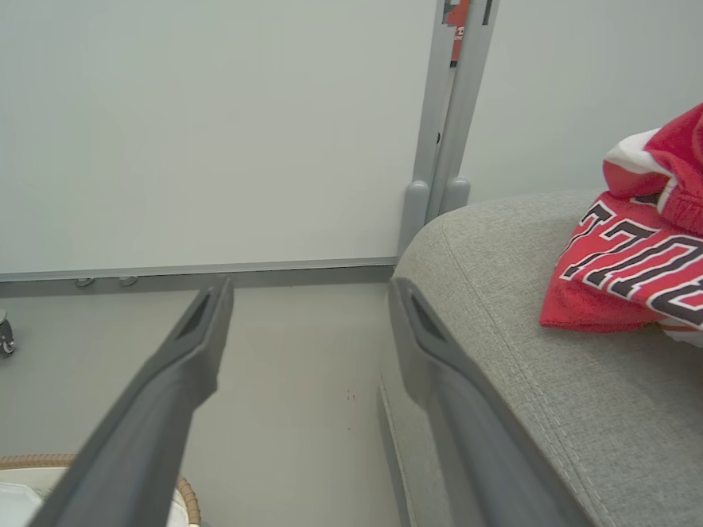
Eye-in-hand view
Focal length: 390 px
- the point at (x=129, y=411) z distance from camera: 0.064 m
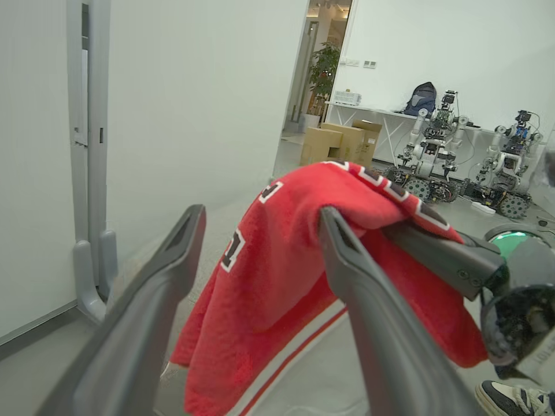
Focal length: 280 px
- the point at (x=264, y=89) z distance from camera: 1.154 m
